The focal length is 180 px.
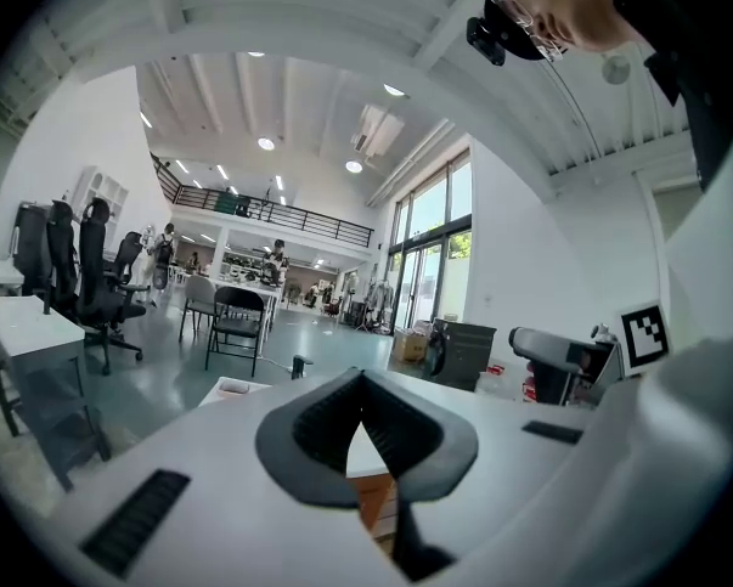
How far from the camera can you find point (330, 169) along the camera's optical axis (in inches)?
230.53

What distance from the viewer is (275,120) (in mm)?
3892

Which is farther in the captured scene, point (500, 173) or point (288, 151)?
point (288, 151)

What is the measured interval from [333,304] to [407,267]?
2.74 metres

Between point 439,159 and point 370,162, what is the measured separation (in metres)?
2.19

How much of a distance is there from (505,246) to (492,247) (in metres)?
0.19

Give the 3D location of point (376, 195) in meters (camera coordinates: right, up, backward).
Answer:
(0.356, 3.418, -5.871)

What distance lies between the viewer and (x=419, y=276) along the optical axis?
13.752 feet

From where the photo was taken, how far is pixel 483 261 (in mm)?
2327

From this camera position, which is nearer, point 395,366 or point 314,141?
point 395,366

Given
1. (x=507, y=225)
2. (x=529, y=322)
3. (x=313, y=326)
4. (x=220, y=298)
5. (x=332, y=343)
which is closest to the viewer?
(x=220, y=298)

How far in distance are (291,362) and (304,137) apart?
646.8 centimetres

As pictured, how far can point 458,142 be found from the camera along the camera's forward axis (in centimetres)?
298.4

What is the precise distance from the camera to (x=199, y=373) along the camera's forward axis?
112.2cm

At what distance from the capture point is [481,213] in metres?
2.40

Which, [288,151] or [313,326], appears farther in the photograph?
[288,151]

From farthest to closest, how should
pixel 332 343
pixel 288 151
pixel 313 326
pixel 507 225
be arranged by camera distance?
pixel 288 151, pixel 313 326, pixel 332 343, pixel 507 225

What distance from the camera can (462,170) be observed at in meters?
3.26

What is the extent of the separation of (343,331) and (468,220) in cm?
354.4

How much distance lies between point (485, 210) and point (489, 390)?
2424 millimetres

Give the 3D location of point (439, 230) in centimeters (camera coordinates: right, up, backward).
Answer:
(156.8, 134.1, -366.1)

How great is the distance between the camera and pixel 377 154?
4678 millimetres

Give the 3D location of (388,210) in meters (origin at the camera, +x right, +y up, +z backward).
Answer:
(0.750, 2.777, -5.806)
